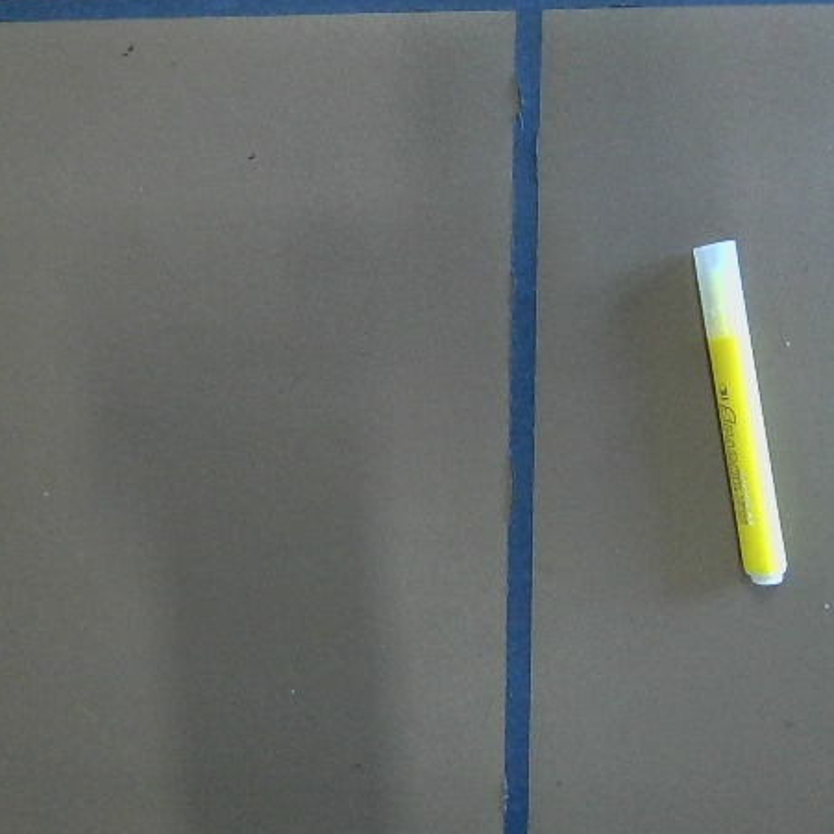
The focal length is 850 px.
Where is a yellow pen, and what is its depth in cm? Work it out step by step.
Location: (716, 261)
Edge pixels: (713, 245), (767, 585)
Size in pixels = sqrt((767 - 713)^2 + (585 - 245)^2) = 344 px
Actual size: about 13.3 cm
Depth = focal length * actual size / size in pixels = 850 * 13.3 / 344 = 32.9 cm
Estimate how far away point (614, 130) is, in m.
0.331
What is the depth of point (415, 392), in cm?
34.4
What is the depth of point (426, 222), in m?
0.339
